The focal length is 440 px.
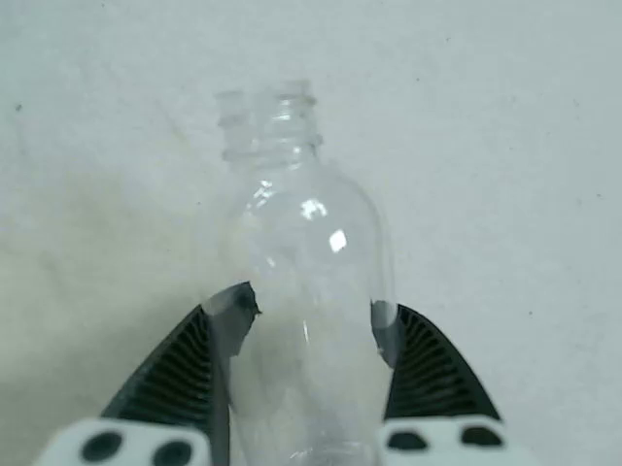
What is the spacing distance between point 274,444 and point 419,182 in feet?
0.349

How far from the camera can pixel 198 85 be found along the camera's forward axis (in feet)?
0.482

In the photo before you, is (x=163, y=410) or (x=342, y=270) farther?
(x=342, y=270)

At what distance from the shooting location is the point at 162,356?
0.096 meters

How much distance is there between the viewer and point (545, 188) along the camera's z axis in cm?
19.6

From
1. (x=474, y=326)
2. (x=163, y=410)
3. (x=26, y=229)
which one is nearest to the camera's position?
(x=163, y=410)

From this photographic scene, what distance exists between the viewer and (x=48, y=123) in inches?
5.02

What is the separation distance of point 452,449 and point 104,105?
0.131 m

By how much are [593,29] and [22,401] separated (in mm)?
294

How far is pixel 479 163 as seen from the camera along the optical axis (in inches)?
7.28

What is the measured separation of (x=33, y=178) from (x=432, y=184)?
13.5cm

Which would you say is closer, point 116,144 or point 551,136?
point 116,144

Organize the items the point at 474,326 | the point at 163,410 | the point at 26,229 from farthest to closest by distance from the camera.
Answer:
the point at 474,326, the point at 26,229, the point at 163,410

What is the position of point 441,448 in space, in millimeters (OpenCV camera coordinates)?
(21, 37, 75)

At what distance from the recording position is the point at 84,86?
0.133m

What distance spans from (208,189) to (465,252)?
0.101 m

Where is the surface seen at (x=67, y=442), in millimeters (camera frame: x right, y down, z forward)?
(-42, 35, 73)

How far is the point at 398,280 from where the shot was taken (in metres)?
0.160

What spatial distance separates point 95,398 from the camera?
0.120m

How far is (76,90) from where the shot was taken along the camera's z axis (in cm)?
13.2

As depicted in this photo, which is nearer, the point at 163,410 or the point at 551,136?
the point at 163,410

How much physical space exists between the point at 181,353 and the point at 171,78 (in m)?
0.092

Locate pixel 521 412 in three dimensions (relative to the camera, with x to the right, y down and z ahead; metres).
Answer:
(0.077, 0.069, 0.169)
